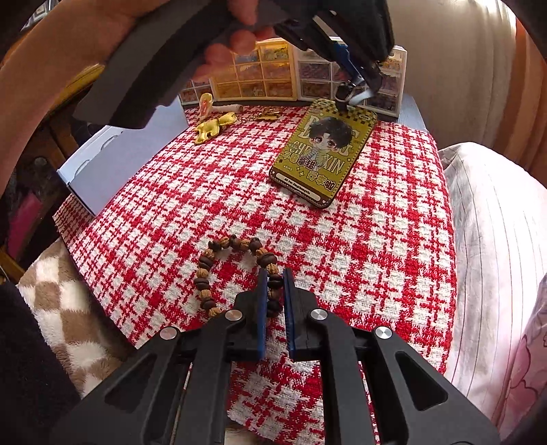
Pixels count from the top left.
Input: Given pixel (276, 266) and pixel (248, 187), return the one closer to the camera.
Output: pixel (276, 266)
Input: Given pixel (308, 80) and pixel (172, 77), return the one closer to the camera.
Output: pixel (172, 77)
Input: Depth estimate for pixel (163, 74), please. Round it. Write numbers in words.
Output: seven centimetres
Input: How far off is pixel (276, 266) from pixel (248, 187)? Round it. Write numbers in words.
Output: nine centimetres
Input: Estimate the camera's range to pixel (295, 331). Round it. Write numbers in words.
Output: seven centimetres
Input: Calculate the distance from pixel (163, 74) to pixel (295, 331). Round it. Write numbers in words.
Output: twelve centimetres
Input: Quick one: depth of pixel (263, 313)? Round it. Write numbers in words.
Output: eight centimetres
